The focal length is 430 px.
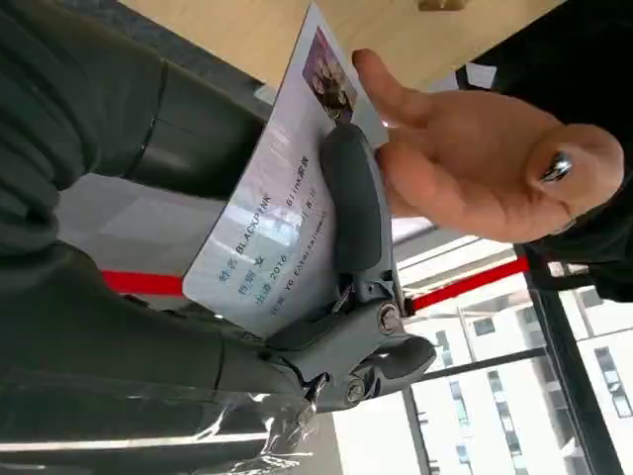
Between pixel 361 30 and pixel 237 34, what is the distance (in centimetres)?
13.2

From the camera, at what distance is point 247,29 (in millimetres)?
439

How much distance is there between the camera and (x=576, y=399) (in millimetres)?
2779

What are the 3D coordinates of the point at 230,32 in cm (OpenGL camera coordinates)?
(-8.5, 20.6, -43.9)

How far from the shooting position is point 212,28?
0.432 meters

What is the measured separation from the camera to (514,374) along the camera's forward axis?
330.5 cm

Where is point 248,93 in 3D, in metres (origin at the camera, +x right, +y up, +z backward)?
(-0.248, 0.538, -1.631)

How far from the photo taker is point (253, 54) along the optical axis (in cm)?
47.3

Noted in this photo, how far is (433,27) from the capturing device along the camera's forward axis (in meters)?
0.478

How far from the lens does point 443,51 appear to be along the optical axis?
518mm

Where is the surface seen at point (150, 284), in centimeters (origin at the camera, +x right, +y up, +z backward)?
(-34.3, -9.8, -92.8)

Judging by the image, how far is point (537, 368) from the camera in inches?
125.18

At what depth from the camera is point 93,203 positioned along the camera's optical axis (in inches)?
87.50
